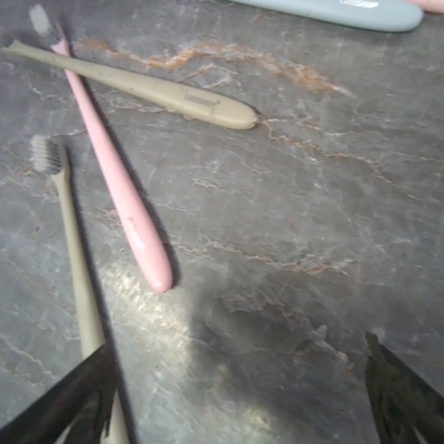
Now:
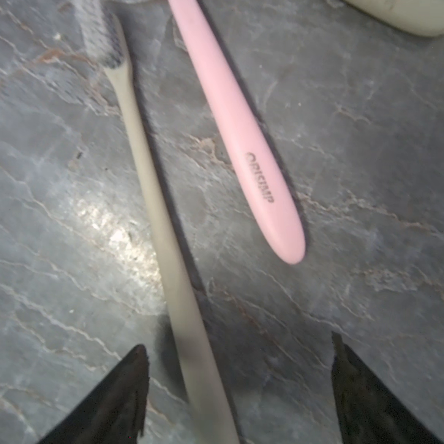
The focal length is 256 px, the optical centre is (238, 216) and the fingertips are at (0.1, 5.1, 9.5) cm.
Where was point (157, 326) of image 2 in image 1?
[77, 348]
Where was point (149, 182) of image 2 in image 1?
[75, 242]
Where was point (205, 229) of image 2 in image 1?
[111, 272]
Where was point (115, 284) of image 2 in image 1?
[52, 317]
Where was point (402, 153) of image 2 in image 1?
[240, 206]
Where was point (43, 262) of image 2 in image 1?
[10, 303]
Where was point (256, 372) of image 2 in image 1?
[146, 385]
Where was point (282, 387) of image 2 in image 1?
[165, 398]
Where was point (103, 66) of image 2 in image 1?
[49, 174]
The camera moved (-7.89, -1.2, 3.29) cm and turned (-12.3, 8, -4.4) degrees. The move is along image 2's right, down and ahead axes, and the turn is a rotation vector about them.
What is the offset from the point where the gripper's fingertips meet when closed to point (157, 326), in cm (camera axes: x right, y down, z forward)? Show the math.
Match in image 1: (77, 348)
Lens distortion: small
With the camera's turn undone = (77, 348) rotated by (12.3, -8, 4.4) degrees = (30, 280)
Shift in x = 30 - 157 = -127 px
Pixels from centre = 30 - 238 = -208 px
Depth = (focal length * move right - pixels from centre * move ahead) / shift = (256 * (-7.89) - (-208) * 3.29) / (-127) = (-2019.84 - (-684.32)) / (-127) = -1335.52 / (-127) = 10.5 cm
Right of the camera ≈ -3.4 cm
Down from the camera ≈ 4.3 cm
Offset = (right, down, depth) - fingertips = (-3.4, 4.3, 10.5) - (0.1, 5.1, 9.5) = (-3.5, -0.8, 1.0) cm
Between the fingers? maybe
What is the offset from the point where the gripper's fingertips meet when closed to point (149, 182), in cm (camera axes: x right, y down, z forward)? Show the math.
Match in image 1: (75, 242)
Lens distortion: small
With the camera's turn undone = (75, 242) rotated by (12.3, -8, 4.4) degrees = (19, 171)
Shift in x = 19 - 149 = -130 px
Pixels from centre = 19 - 238 = -219 px
Depth = (focal length * move right - pixels from centre * move ahead) / shift = (256 * (-7.89) - (-219) * 3.29) / (-130) = (-2019.84 - (-720.51)) / (-130) = -1299.33 / (-130) = 10.0 cm
Right of the camera = (x - centre x) * depth / focal length = (149 - 238) * 10.0 / 256 = -3.5 cm
Down from the camera = (y - centre y) * depth / focal length = (182 - 216) * 10.0 / 256 = -1.3 cm
Offset = (right, down, depth) - fingertips = (-3.5, -1.3, 10.0) - (0.1, 5.1, 9.5) = (-3.6, -6.4, 0.5) cm
Between the fingers? no
